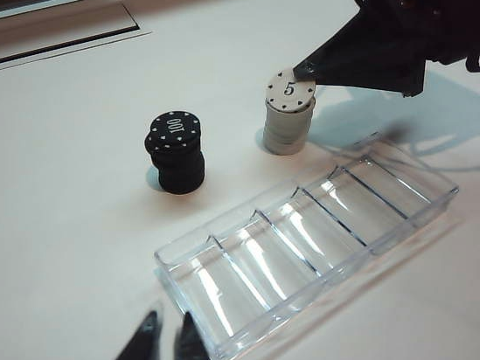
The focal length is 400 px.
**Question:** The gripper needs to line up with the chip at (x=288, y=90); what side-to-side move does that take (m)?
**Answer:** Estimate: 0.072 metres to the right.

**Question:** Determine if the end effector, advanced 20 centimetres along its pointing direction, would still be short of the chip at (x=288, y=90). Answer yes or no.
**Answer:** Yes

